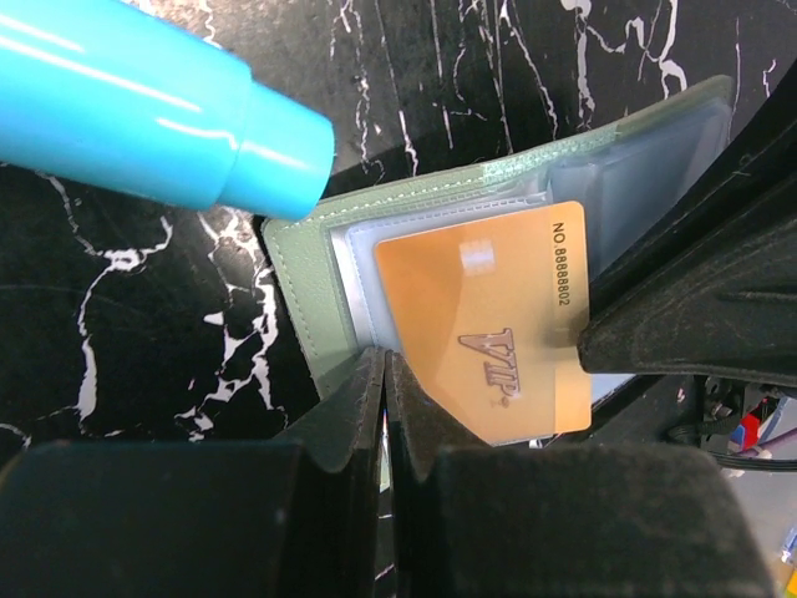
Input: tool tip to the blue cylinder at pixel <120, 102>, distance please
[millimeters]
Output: 97 mm
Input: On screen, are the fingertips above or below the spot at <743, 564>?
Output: above
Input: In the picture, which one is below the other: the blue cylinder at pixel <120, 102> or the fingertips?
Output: the fingertips
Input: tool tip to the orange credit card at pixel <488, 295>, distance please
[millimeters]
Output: 38 mm
